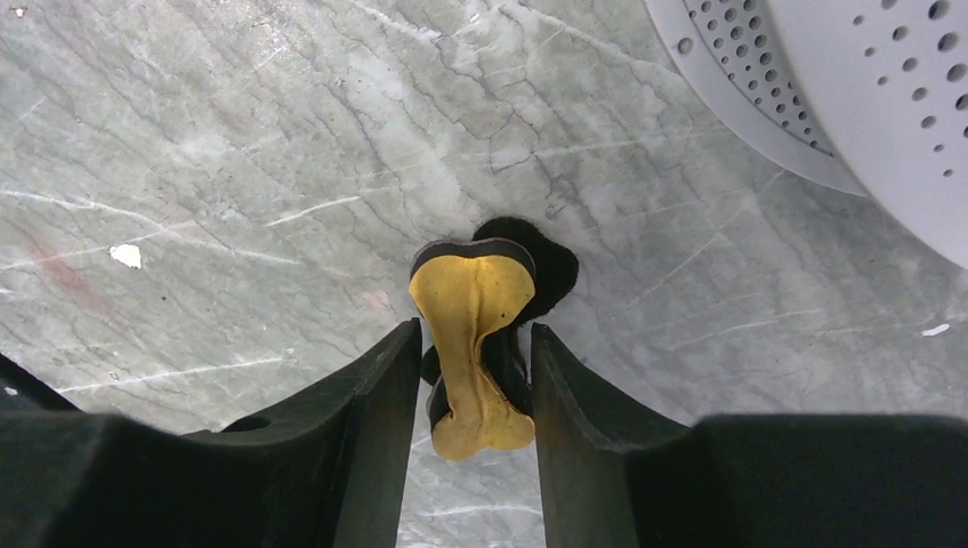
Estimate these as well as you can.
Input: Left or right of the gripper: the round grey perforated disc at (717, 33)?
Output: The round grey perforated disc at (717, 33)? right.
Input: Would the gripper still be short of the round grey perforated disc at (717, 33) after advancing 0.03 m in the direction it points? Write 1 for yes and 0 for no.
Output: 1
